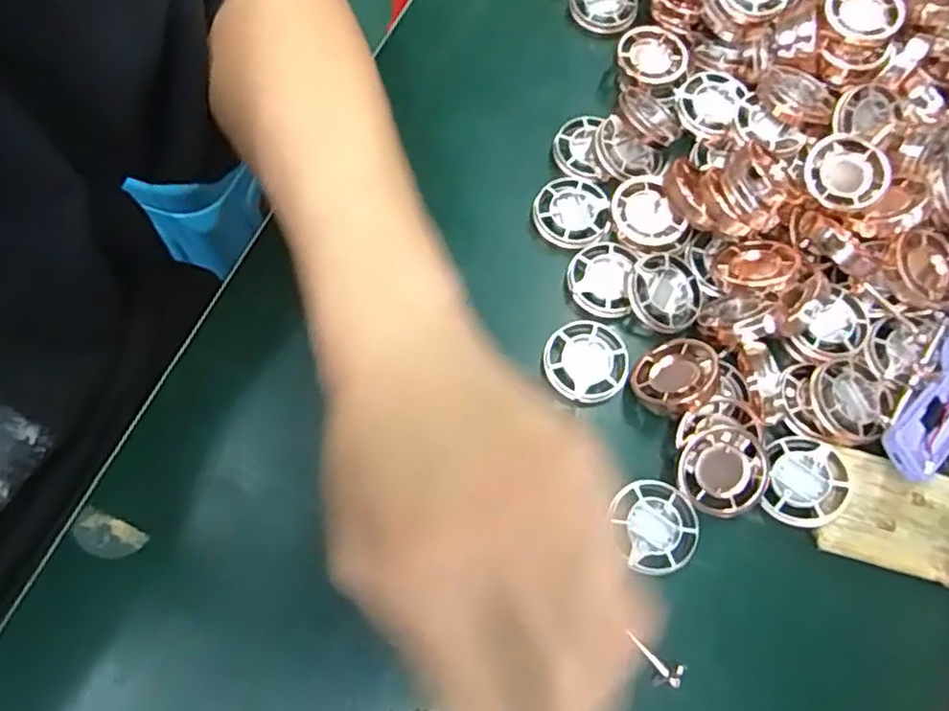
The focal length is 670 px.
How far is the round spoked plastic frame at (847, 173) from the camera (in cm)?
32.8
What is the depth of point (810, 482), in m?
0.289
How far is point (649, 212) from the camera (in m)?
0.334
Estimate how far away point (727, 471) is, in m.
0.286
